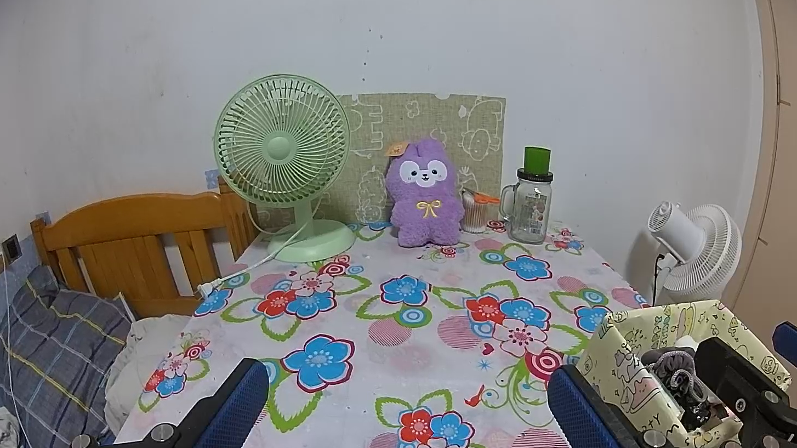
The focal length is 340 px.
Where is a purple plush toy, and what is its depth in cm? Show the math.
Position in the image: (428, 210)
Edges: (393, 198), (455, 189)
Size in pixels = sqrt((455 - 393)^2 + (198 - 189)^2) = 63 px
Actual size: about 12.0 cm
Distance from the camera = focal length * actual size / size in pixels = 340 * 12.0 / 63 = 64.8 cm
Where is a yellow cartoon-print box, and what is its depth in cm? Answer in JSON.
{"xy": [610, 363], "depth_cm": 23.9}
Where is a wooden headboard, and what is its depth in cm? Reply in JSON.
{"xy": [135, 217], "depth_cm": 64.7}
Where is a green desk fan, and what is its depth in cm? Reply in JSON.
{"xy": [282, 138], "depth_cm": 43.8}
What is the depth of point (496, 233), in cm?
68.1
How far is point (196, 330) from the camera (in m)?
0.398
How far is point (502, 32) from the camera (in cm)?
57.0
